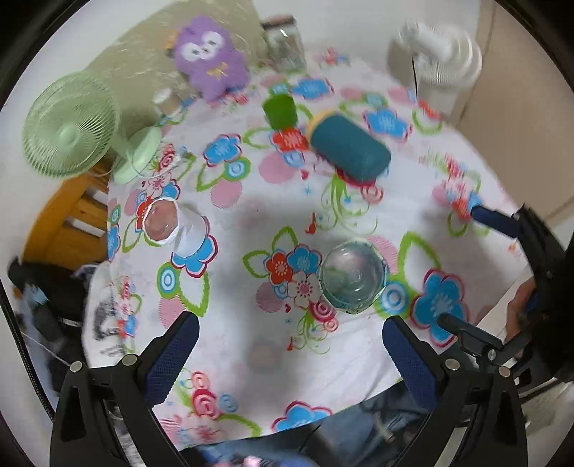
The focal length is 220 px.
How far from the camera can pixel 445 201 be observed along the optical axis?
0.804 feet

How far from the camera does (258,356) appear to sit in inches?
9.70

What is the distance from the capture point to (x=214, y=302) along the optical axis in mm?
277

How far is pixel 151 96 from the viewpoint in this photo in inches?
14.82

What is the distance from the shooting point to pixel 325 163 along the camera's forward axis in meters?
0.296

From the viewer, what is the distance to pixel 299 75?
0.376m

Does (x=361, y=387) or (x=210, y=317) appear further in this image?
(x=210, y=317)

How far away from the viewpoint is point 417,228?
0.246 m

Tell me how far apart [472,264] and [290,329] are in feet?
0.831

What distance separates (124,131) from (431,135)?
63.3 cm

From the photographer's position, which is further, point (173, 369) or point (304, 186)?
point (304, 186)

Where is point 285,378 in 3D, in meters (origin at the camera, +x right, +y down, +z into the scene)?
(-0.004, 0.152, 0.232)

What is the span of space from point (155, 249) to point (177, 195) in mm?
99

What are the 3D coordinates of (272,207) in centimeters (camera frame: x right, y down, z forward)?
(-2.3, -5.9, 29.4)

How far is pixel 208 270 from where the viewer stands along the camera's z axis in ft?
0.953

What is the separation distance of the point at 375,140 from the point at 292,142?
135 mm

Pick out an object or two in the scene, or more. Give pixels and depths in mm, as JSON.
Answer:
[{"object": "cup", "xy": [353, 277], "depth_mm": 181}]

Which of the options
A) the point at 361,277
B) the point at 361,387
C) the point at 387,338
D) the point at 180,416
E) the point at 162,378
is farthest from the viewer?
the point at 180,416
